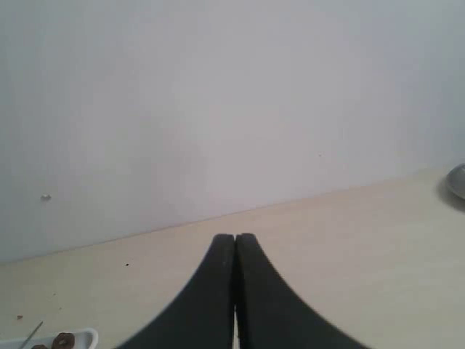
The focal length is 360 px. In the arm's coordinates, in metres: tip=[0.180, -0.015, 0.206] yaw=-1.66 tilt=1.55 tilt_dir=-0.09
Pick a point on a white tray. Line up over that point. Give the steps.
White tray: at (86, 337)
Spot straight below the gripper: below the picture
Offset right in the picture: about -0.248 m
Offset up in the picture: about 0.246 m
Picture right, in the arm's axes = (cos(yaw), sin(yaw)) = (cos(-1.66), sin(-1.66)) = (-0.089, -0.996)
Picture up, in the arm's axes = (-sin(yaw), cos(yaw)) = (0.996, -0.089)
Move = offset right * picture right + offset up * picture up = -0.248 * (-0.089, -0.996) + 0.246 * (0.996, -0.089) = (0.267, 0.225) m
Target = tip + move = (0.180, -0.015) + (0.267, 0.225) = (0.447, 0.210) m
Distance to move = sqrt(0.267^2 + 0.225^2) = 0.349 m
Already lined up (within 0.02 m)? 0.349 >= 0.02, so no
